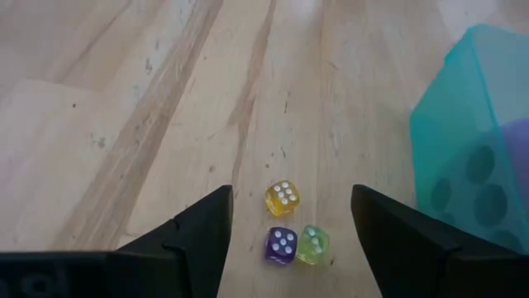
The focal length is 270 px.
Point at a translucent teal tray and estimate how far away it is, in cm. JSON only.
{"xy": [469, 121], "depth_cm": 12.8}
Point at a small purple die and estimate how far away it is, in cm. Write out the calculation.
Location: (282, 238)
Edge pixels: (278, 263), (283, 227)
Apparent size = √((283 − 278)² + (263 − 227)²) = 36 px
Real size ≈ 1.5 cm
Depth = focal length × real size ÷ apparent size = 270 × 1.5 ÷ 36 = 11.2 cm
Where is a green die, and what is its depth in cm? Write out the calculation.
Location: (312, 241)
Edge pixels: (305, 261), (320, 228)
Apparent size = √((320 − 305)² + (261 − 228)²) = 36 px
Real size ≈ 1.7 cm
Depth = focal length × real size ÷ apparent size = 270 × 1.7 ÷ 36 = 12.8 cm
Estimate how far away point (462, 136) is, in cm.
12.9
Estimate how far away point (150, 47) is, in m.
0.188
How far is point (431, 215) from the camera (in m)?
0.136
